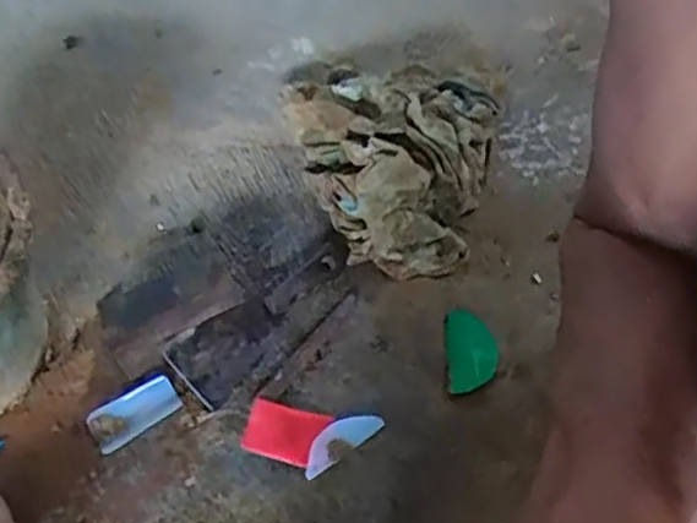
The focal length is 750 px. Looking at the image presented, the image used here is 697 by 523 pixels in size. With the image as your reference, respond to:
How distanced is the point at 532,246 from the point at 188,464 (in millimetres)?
373

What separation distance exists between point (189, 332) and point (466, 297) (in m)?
0.254

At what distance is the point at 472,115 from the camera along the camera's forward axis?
758mm

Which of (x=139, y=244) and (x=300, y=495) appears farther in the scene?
(x=139, y=244)

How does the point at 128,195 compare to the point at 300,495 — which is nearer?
the point at 300,495

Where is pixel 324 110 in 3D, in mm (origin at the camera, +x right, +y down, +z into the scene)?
(-24, -147, 735)

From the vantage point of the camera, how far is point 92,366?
0.685 meters

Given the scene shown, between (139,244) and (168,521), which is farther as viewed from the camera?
(139,244)

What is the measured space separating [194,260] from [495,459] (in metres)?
0.342

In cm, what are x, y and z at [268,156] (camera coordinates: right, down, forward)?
(-8.8, -11.6, 83.1)

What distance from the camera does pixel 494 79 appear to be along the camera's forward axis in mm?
861

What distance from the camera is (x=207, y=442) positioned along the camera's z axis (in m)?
0.636

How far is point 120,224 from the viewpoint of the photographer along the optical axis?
0.783m

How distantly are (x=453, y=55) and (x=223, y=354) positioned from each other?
0.451 metres

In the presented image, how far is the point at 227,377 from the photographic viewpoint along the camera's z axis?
0.663 m

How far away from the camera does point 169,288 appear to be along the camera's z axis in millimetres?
685

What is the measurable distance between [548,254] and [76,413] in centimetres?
45.7

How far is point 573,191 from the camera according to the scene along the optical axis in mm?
761

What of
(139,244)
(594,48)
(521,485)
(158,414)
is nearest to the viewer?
(521,485)

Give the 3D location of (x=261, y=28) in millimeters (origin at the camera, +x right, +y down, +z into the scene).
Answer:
(-113, -304, 985)

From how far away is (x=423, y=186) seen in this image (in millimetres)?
704

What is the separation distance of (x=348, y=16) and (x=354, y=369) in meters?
0.626

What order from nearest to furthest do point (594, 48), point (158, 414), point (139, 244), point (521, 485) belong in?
point (521, 485)
point (158, 414)
point (139, 244)
point (594, 48)
